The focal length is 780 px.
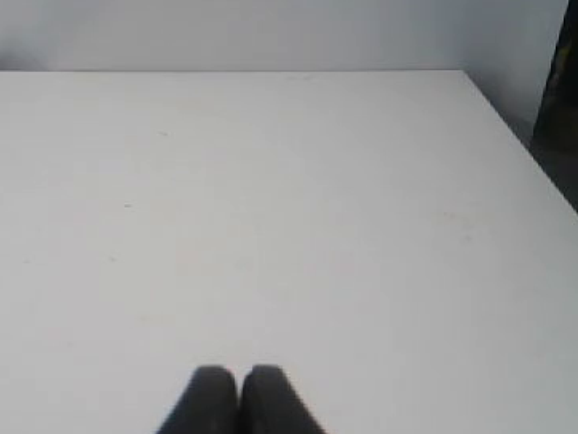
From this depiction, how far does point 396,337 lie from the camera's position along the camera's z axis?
42.1 centimetres

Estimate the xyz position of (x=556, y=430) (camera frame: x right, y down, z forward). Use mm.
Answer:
(122, 98, 373)

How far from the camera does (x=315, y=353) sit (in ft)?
1.33

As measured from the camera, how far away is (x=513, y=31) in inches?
29.51

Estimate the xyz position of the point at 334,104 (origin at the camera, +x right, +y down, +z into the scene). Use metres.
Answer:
(0.039, -0.097, 0.688)

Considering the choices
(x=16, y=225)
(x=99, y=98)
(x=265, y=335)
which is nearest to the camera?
(x=265, y=335)

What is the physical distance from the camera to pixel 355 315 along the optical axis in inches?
17.09

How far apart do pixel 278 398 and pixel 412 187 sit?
1.550 ft

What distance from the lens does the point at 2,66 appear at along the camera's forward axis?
0.70 metres

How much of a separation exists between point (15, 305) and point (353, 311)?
18.6cm

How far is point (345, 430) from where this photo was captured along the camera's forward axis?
36.0cm

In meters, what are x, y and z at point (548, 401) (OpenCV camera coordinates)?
(0.124, 0.089, 0.388)

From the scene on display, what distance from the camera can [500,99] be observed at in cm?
78.9

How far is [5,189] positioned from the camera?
0.53m

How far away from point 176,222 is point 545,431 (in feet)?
0.82

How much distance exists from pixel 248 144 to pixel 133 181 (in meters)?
0.10

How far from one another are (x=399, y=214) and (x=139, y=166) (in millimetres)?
188

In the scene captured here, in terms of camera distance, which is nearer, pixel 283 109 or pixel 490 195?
pixel 490 195

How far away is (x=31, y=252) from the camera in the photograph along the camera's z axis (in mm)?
463

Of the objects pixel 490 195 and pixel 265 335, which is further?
pixel 490 195

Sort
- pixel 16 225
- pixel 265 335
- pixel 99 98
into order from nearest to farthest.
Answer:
1. pixel 265 335
2. pixel 16 225
3. pixel 99 98

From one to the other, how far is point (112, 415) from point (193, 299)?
0.10 meters

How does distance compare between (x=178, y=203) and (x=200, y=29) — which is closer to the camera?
(x=178, y=203)
